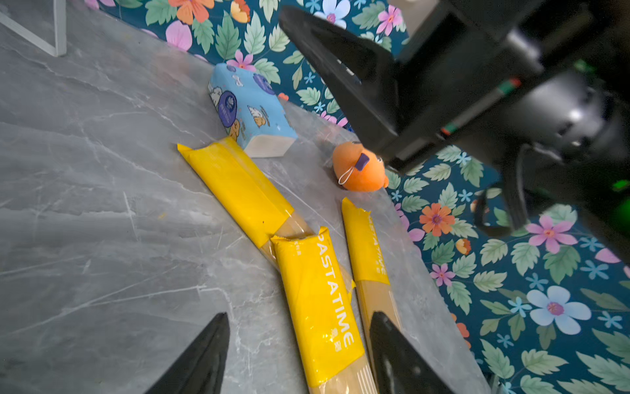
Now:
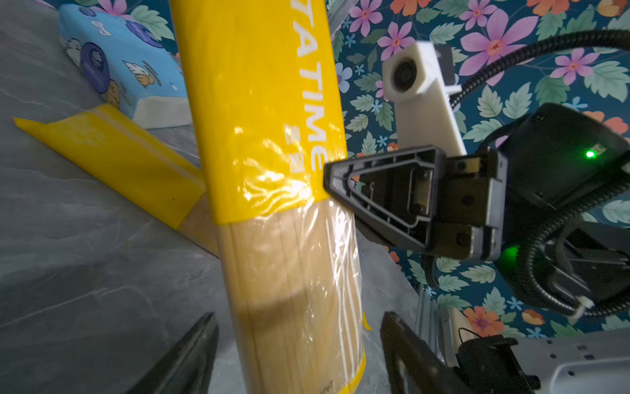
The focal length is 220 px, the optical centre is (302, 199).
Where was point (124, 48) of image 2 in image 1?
[250, 95]
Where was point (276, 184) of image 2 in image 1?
moved
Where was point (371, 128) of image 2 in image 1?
[454, 180]
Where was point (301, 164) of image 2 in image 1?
moved
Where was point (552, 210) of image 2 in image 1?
moved
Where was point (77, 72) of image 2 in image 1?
[214, 109]
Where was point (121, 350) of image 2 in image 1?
hidden
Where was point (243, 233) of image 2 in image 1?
moved
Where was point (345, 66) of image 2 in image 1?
hidden
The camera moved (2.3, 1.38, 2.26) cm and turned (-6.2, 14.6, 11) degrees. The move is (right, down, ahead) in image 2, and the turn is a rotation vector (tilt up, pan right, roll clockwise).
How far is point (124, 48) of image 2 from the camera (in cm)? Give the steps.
In image 1: (250, 95)
Lens distortion: small, but non-square pixels can throw off triangulation
Depth by eye: about 26.8 cm
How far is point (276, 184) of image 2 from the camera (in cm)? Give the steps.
In image 1: it moved, so can't triangulate
Depth by eye: about 10.7 cm
